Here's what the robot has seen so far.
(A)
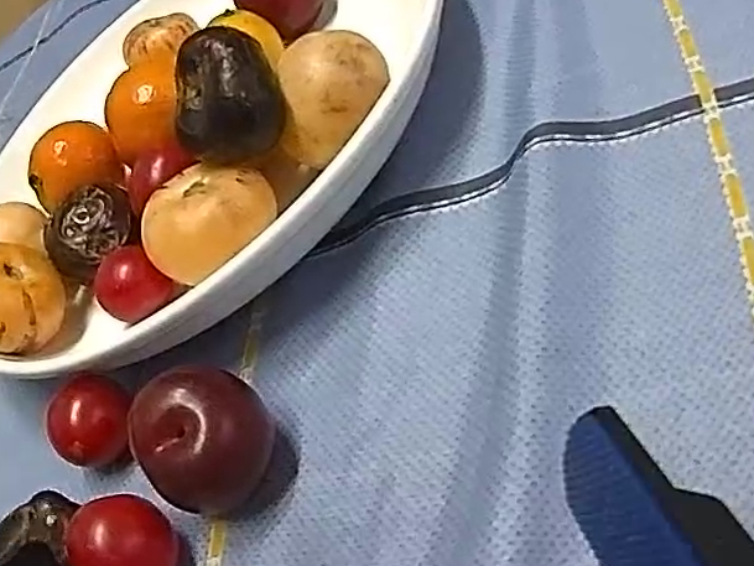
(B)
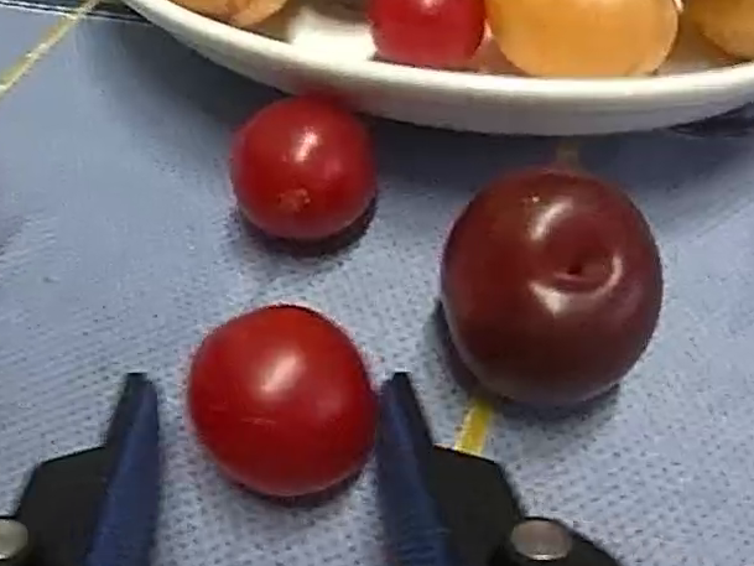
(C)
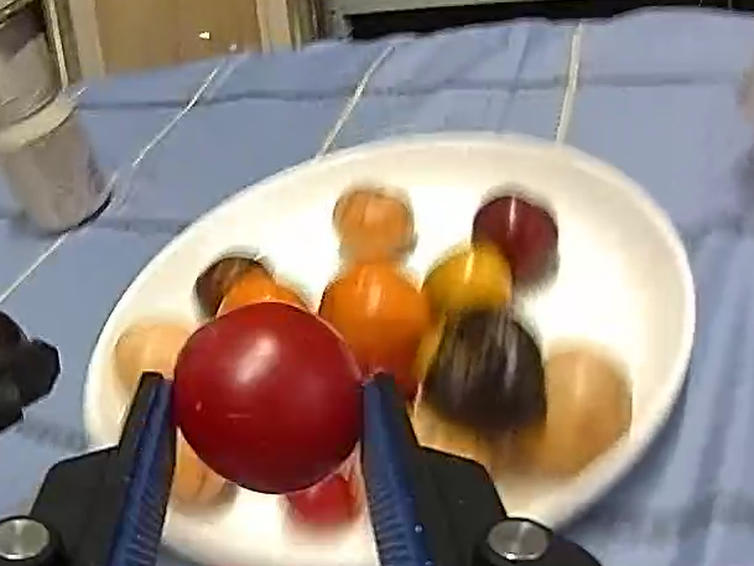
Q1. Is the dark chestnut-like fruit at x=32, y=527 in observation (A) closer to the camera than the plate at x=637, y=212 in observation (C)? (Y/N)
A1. Y

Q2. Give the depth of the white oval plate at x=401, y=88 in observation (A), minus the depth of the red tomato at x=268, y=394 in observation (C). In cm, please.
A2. 10.5 centimeters

